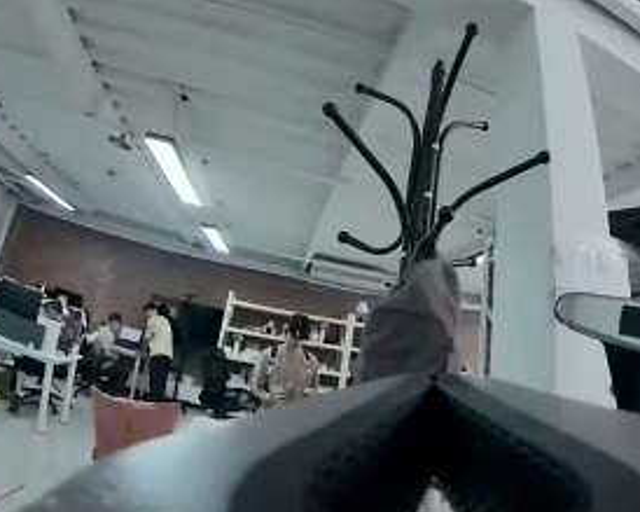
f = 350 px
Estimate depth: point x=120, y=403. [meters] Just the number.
2.41
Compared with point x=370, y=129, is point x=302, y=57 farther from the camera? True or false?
False
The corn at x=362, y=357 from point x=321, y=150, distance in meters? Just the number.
No corn visible
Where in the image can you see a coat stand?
x=428, y=136
